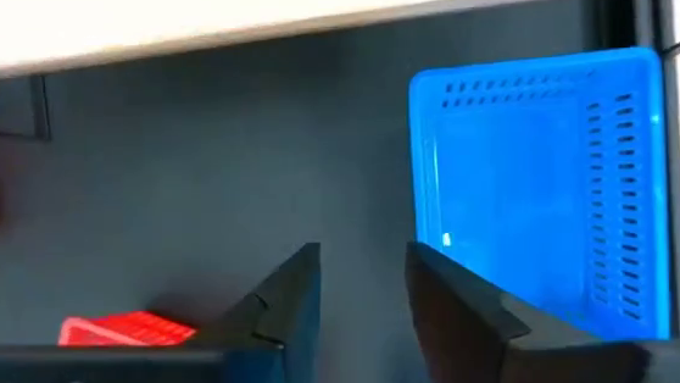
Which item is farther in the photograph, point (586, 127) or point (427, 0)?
point (586, 127)

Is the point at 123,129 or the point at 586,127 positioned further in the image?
the point at 123,129

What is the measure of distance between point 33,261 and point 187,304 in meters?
0.138

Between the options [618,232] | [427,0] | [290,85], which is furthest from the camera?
[290,85]

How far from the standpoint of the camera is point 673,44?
0.225m

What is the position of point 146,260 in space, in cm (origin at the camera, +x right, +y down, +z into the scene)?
(-14.8, 5.3, 30.1)

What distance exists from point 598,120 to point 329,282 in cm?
19.8

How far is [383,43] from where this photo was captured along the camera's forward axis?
0.269 meters

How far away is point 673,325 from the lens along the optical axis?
0.789ft

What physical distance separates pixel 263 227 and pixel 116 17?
0.578ft

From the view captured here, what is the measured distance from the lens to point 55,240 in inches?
12.30

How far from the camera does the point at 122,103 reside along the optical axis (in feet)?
0.984

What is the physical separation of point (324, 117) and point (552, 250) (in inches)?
6.85

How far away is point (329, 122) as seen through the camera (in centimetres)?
27.6

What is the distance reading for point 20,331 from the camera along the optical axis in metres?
0.320

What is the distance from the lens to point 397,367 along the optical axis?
0.273 meters

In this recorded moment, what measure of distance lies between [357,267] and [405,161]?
0.262 feet

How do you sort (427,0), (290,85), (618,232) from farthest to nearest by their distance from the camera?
(290,85)
(618,232)
(427,0)

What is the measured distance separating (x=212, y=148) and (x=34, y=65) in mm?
151

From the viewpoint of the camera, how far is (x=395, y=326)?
0.894 feet

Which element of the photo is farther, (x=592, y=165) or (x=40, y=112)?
(x=40, y=112)

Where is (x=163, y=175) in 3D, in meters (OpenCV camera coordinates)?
(-0.133, -0.012, 0.297)

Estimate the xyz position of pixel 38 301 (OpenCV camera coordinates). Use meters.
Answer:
(-0.247, 0.090, 0.317)
